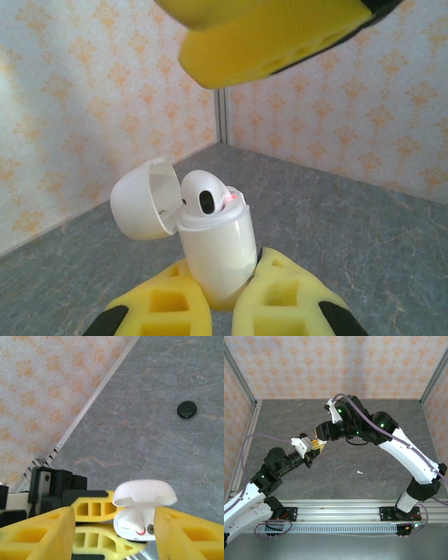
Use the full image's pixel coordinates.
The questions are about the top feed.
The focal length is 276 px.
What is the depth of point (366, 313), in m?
0.394
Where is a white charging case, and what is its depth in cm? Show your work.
Position in the image: (221, 246)
Edges: (132, 170), (252, 272)
Span in pixels = √((252 - 132)² + (272 - 170)²) = 157 px
Real span ≈ 4.3 cm
Distance from the camera = focal length × real span / span in pixels = 276 × 4.3 / 157 = 7.6 cm
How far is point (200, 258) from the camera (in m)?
0.070
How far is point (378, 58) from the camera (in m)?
0.616
